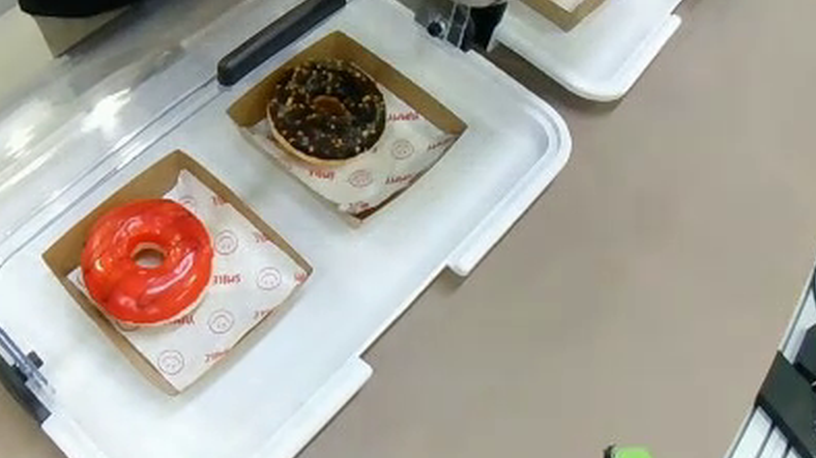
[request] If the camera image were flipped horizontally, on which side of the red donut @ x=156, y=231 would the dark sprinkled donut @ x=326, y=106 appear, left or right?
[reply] left
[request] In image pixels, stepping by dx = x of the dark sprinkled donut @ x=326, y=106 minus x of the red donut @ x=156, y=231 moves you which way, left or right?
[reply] right
